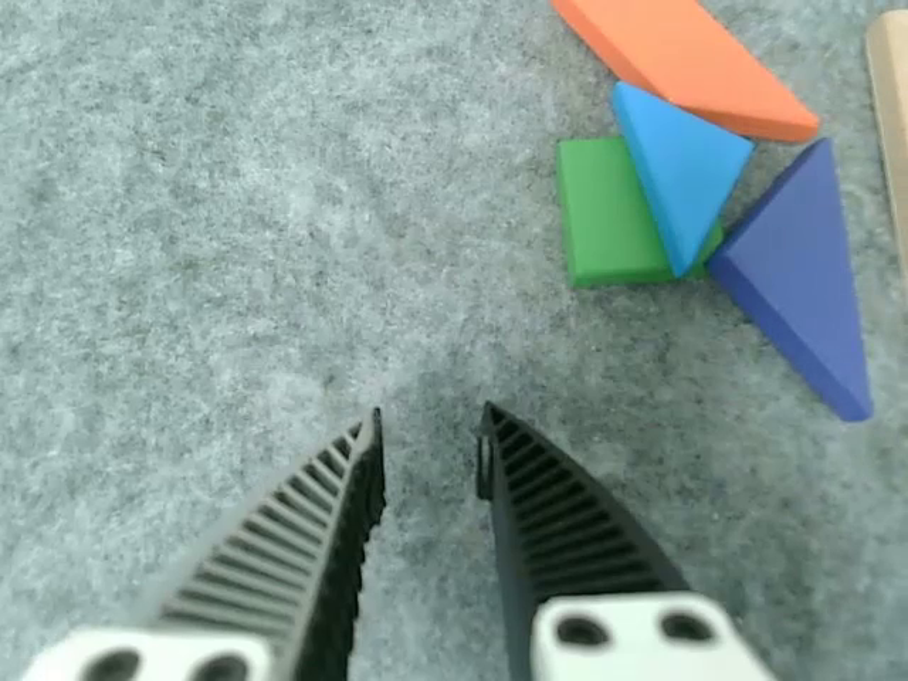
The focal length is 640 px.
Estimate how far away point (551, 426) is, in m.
0.143
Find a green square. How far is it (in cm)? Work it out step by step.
Position in the image: (603, 212)
Endpoints: (608, 137), (621, 283)
Span in pixels = sqrt((621 - 608)**2 + (283 - 137)**2) = 147 px
True span ~ 3.4 cm
Distance = focal length * true span / span in pixels = 640 * 3.4 / 147 = 14.8 cm
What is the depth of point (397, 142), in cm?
16.1
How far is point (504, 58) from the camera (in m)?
0.164
